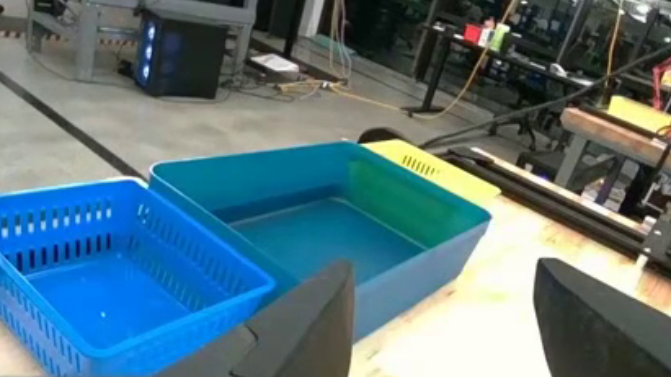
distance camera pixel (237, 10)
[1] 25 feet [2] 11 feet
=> [2]
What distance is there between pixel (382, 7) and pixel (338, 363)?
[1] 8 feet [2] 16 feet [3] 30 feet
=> [2]
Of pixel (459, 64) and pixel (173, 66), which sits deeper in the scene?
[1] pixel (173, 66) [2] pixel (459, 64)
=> [2]
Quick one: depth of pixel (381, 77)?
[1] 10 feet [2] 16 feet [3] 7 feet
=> [2]
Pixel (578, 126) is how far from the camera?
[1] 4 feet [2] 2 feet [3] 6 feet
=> [3]
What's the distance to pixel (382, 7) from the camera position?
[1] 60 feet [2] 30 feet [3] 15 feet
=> [3]
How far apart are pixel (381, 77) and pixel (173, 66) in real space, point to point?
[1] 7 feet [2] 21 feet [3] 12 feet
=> [1]
